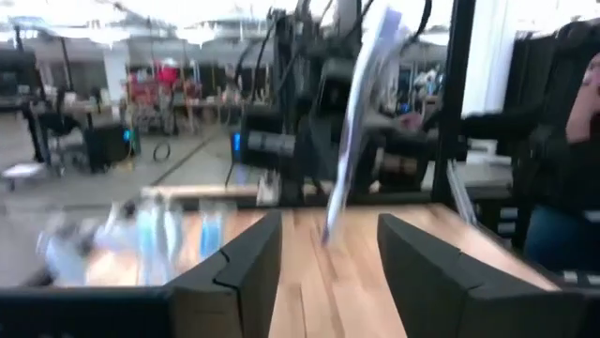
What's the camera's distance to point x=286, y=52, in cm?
Roughly 55.6 centimeters.
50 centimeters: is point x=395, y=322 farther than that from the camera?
No
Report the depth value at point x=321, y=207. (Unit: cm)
The depth is 72.7 centimeters.
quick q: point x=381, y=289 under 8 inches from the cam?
No
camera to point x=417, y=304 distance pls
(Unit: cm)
Depth: 7.7 centimeters.
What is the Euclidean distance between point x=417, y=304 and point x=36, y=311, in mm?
Close to 76 millimeters.
